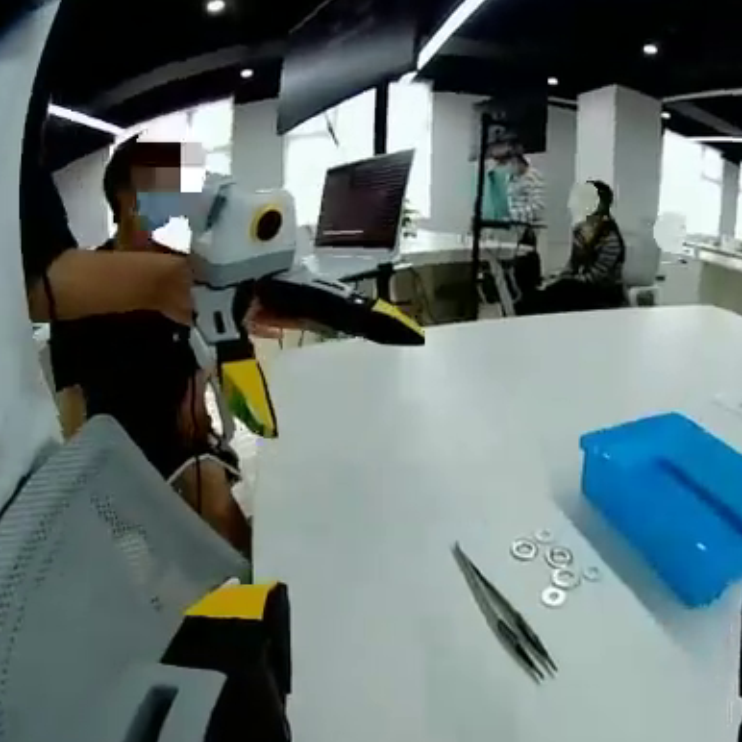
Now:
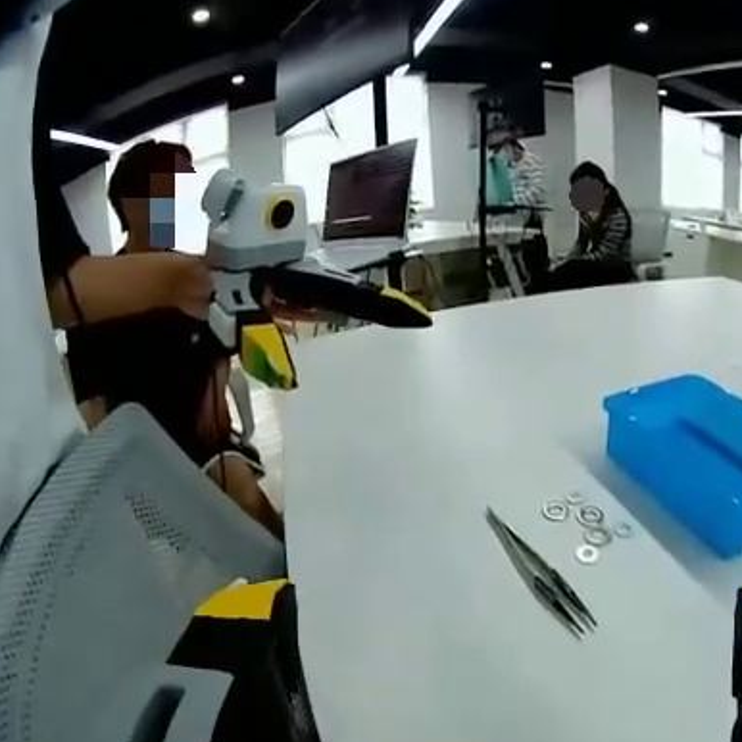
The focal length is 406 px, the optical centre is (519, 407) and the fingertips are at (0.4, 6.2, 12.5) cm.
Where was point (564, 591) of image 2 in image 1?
[527, 635]
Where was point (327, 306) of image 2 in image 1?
[315, 318]
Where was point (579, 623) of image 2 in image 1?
[540, 668]
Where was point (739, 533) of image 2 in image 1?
[709, 581]
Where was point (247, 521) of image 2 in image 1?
[213, 537]
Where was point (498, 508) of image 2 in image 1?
[466, 544]
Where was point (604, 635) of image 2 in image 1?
[566, 680]
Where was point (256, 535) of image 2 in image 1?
[223, 550]
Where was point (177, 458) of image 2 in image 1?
[147, 472]
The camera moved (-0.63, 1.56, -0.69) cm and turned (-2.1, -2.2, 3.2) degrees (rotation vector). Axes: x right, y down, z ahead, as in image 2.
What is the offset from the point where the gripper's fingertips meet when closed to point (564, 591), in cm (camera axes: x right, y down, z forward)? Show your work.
Same point in image 1: (527, 635)
Lens distortion: too large to triangulate
Depth ≈ 23.1 cm
Right of the camera ≈ 2.8 cm
Down from the camera ≈ 11.4 cm
Offset = (right, down, depth) - fingertips = (2.8, 11.4, 23.1) - (0.4, 6.2, 12.5) = (2.4, 5.2, 10.6) cm
Would the fingertips close on that exact spot? no
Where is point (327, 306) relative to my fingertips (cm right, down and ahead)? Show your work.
Same point in image 1: (315, 318)
Lens distortion: too large to triangulate
Depth ≈ 27.6 cm
Right of the camera ≈ -14.5 cm
Down from the camera ≈ -7.6 cm
Offset = (right, down, depth) - fingertips = (-14.5, -7.6, 27.6) - (0.4, 6.2, 12.5) = (-14.9, -13.8, 15.1) cm
Would the fingertips close on that exact spot? no
